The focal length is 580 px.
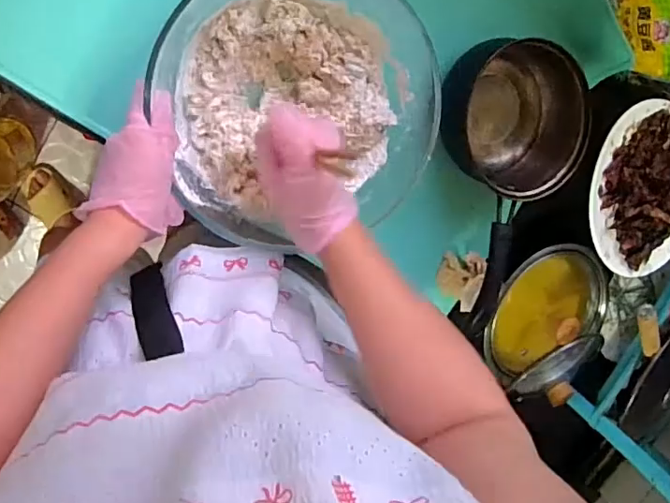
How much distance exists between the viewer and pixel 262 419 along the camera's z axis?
0.284 m

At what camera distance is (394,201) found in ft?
1.851

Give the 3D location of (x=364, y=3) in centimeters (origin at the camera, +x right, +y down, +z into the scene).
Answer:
(3.4, -23.1, 51.0)

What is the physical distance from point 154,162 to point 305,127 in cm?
12.0

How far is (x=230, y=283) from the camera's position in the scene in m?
0.483

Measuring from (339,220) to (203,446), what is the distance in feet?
0.784

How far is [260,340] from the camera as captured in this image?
447 millimetres

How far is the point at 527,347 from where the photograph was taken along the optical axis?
76.4 cm

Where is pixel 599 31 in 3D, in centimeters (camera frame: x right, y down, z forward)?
(32.9, -24.8, 60.7)

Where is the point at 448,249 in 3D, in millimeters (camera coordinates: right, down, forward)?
(141, -1, 708)

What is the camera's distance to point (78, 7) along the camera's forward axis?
1.645 feet

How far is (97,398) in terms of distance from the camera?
0.997 ft

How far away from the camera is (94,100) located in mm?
549

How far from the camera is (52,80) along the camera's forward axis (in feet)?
1.707
